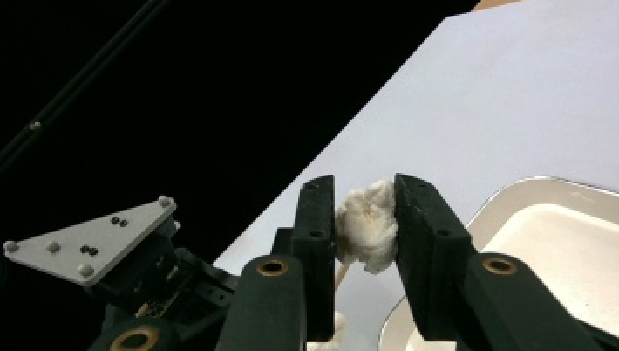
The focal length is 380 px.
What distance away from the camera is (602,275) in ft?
0.571

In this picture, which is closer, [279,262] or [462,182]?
[279,262]

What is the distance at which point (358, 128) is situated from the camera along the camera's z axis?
1.716ft

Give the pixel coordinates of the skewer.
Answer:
(340, 276)

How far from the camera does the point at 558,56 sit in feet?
1.024

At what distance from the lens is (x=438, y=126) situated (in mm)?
377

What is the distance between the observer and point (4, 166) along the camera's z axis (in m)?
0.913

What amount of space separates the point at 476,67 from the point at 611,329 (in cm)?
31.1

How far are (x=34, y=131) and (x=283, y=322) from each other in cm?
106.8

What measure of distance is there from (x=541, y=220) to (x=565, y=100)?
4.42 inches

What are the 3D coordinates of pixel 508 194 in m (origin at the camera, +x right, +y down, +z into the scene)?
(0.125, 0.012, 0.231)

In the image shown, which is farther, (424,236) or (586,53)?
(586,53)

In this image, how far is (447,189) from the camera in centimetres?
30.3

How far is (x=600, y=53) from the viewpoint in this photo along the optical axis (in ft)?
0.914

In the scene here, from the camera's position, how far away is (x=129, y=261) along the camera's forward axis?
0.676 feet

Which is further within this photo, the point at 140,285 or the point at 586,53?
the point at 586,53

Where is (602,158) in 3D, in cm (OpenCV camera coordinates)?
(17.8, -1.1, 21.8)

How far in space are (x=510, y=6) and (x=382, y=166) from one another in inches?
10.17
